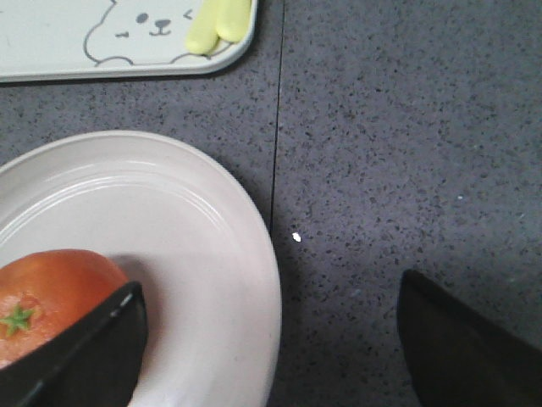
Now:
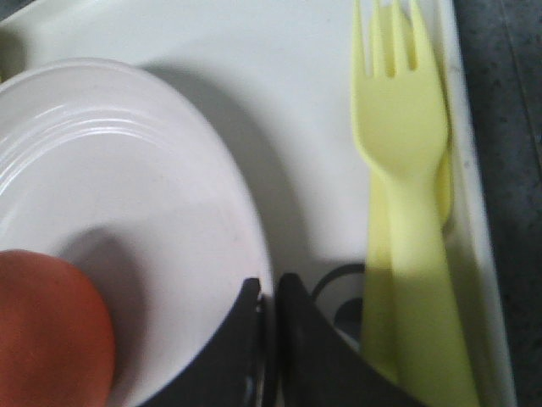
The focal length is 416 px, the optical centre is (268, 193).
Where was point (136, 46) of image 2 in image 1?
out of view
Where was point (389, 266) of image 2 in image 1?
out of view
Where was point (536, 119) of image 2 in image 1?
out of view
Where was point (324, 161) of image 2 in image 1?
out of view
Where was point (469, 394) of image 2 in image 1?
out of view
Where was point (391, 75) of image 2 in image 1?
out of view
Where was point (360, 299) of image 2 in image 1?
out of view
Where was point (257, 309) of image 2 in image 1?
on the gripper
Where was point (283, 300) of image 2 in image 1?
on the gripper
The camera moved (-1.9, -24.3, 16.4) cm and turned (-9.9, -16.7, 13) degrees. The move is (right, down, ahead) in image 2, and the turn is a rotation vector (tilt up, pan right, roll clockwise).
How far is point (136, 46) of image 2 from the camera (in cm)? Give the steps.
Same point in image 1: out of view, so can't triangulate
Estimated depth ~ 19.5 cm
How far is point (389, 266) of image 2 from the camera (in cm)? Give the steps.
Same point in image 1: out of view, so can't triangulate
Estimated depth ~ 11.2 cm
